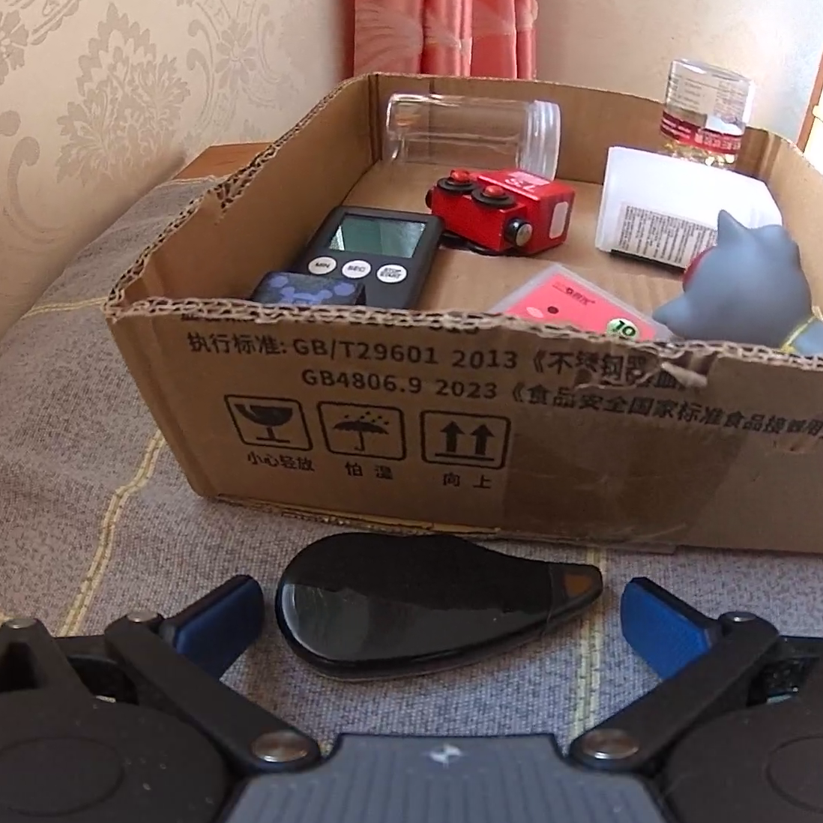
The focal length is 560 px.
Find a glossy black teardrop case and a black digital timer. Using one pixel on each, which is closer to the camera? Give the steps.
Glossy black teardrop case: at (366, 607), depth: about 13.7 cm
Black digital timer: at (382, 248), depth: about 21.0 cm
Compare the depths: 13.7 < 21.0
Closer: glossy black teardrop case
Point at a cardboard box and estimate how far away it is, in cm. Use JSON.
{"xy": [444, 414], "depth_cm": 12.3}
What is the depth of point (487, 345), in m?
0.106
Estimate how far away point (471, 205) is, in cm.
22.0
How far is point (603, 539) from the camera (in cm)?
15.6
